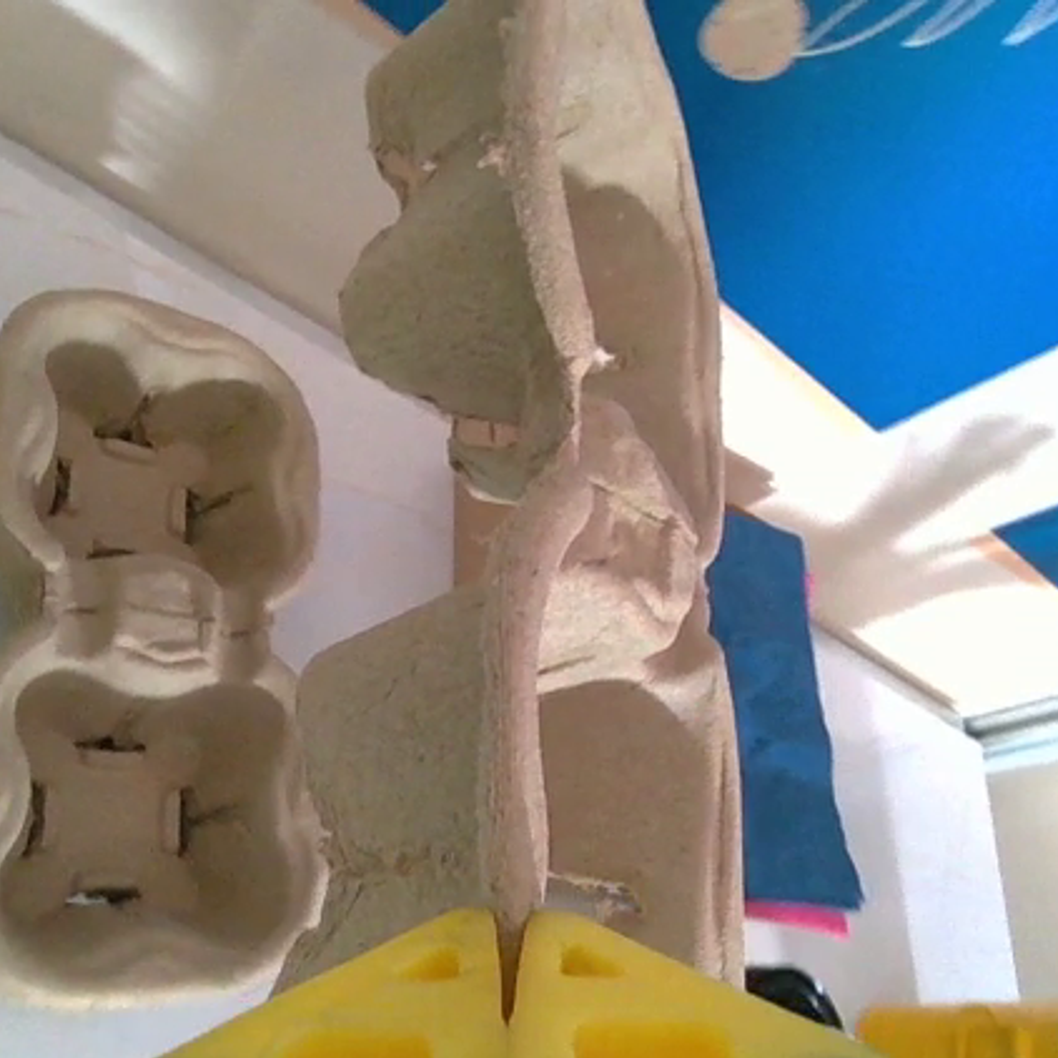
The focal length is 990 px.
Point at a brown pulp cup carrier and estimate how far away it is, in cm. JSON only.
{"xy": [124, 838], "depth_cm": 29.8}
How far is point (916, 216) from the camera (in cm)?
40.9
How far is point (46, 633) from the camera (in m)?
0.263
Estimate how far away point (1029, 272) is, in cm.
42.9
